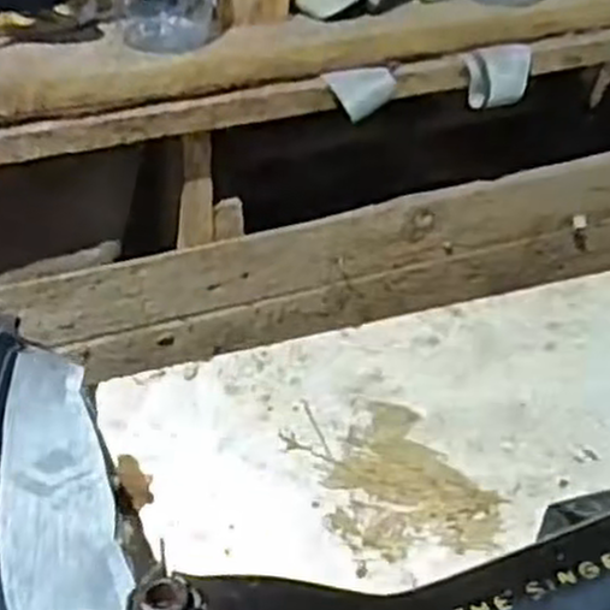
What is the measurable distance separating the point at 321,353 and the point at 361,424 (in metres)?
0.073

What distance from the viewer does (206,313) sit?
29.04 inches

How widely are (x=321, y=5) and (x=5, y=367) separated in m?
0.336

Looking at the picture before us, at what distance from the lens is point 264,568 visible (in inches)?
19.84

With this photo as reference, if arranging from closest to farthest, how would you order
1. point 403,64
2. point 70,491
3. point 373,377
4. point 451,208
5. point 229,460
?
point 70,491 < point 229,460 < point 373,377 < point 403,64 < point 451,208

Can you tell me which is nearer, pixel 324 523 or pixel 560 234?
pixel 324 523

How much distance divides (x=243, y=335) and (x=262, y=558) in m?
0.277

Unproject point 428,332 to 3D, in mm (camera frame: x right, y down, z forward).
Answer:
(86, 20, 663)

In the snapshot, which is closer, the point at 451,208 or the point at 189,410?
the point at 189,410

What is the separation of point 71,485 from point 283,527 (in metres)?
0.121

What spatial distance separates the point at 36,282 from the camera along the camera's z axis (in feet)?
2.214

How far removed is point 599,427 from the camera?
1.941ft

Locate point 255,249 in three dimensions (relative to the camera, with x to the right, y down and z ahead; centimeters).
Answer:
(-3.7, -4.1, 72.5)

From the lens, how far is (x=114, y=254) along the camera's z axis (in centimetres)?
72.2

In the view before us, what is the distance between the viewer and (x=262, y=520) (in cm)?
53.0

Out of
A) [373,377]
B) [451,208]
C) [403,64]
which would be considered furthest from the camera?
[451,208]

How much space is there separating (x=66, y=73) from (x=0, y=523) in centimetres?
28.6

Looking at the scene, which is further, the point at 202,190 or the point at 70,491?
the point at 202,190

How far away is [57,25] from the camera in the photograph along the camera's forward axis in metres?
0.667

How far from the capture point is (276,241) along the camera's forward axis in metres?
0.733

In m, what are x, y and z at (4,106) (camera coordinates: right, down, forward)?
(-0.186, -0.121, 0.599)

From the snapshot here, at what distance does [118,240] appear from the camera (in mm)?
736

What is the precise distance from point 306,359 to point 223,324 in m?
0.129
